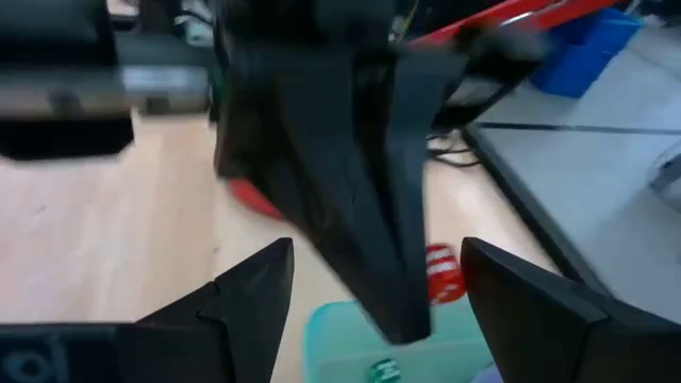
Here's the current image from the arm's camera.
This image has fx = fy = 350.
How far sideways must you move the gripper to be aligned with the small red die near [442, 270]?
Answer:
right by 0.02 m
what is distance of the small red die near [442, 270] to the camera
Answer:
0.11 m
